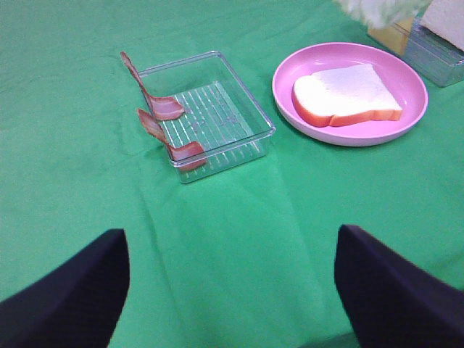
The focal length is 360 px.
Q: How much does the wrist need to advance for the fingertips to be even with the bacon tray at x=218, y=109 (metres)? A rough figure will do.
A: 0.42 m
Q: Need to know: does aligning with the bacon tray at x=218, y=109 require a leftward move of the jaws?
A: Yes
